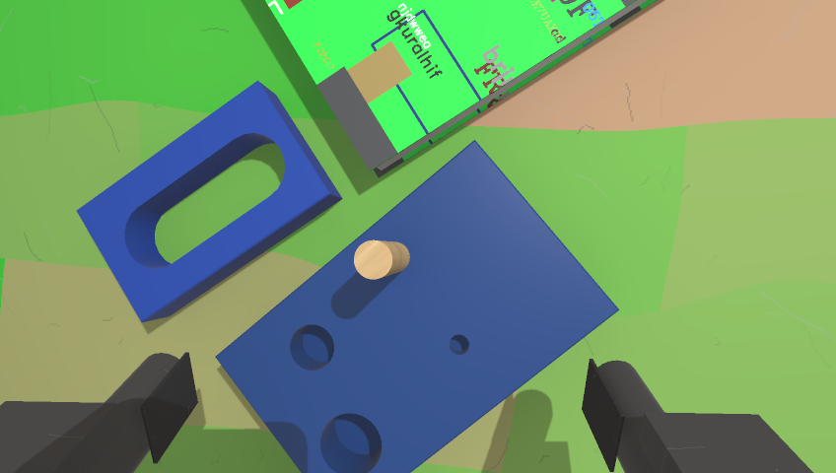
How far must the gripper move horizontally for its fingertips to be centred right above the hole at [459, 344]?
17 mm.

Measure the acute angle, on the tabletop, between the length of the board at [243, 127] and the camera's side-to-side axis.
33°.

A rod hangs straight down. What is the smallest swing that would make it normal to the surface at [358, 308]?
0°.

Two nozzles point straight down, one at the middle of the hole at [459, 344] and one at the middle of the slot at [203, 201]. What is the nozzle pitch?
91 mm.

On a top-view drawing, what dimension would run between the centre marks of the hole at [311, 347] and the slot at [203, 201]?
58 mm.

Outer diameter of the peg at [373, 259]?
9 mm.

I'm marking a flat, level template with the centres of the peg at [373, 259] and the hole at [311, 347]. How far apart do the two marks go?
37 mm.

